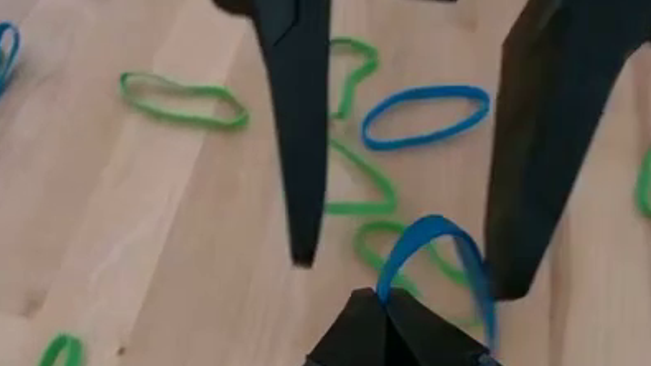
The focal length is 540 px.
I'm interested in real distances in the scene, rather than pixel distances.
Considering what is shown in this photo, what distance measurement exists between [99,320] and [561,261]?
0.723ft

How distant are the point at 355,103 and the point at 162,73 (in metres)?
0.116

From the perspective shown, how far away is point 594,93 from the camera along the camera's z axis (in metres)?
0.092

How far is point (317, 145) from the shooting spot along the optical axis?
93mm

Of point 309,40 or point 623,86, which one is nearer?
point 309,40

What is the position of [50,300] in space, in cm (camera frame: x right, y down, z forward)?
(-12.9, 5.5, 24.6)

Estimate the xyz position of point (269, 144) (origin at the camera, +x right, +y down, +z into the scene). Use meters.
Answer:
(-0.030, -0.021, 0.294)

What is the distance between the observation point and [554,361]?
0.752 feet

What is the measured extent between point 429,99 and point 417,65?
2.7 centimetres

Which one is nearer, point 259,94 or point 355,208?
point 355,208

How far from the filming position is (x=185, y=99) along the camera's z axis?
1.021 feet

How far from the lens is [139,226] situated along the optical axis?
26.7cm

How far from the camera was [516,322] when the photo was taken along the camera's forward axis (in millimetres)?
239

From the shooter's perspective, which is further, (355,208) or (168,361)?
(355,208)

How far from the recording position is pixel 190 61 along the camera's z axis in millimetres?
327

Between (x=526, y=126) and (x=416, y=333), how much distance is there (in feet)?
0.143

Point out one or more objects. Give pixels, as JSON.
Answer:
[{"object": "blue rubber band", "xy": [432, 258]}]

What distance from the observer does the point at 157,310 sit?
24.4 centimetres
